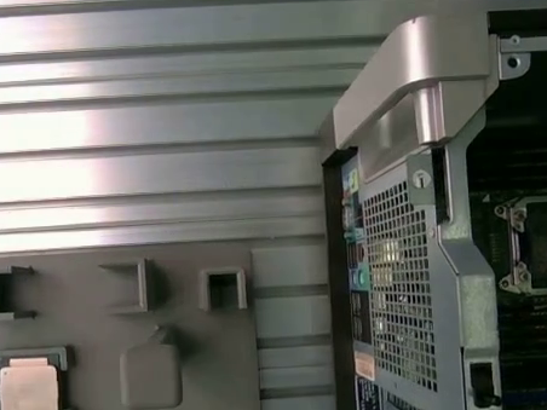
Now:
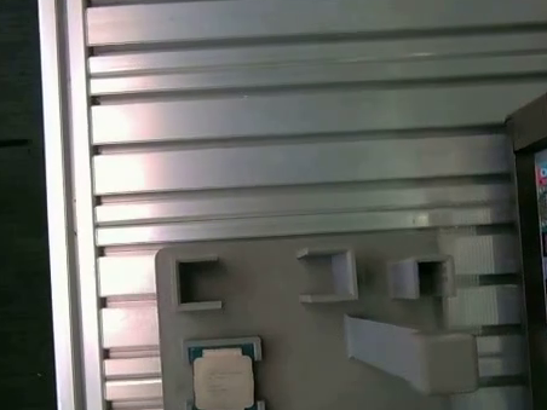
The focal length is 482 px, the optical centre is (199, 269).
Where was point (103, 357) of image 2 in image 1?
out of view
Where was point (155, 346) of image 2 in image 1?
out of view
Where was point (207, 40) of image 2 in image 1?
[28, 55]
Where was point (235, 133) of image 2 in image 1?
[53, 146]
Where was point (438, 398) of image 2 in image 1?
[249, 408]
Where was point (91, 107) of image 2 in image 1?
out of view
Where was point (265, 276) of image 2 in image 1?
[78, 287]
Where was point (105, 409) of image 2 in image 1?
out of view
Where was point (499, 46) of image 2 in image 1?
[316, 60]
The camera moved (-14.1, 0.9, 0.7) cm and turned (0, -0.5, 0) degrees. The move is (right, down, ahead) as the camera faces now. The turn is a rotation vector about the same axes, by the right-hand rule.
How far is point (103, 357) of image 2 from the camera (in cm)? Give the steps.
In image 1: out of view, so can't triangulate
Depth by eye: about 37.4 cm
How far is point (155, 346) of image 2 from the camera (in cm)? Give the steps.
In image 1: out of view, so can't triangulate
Depth by eye: about 37.2 cm
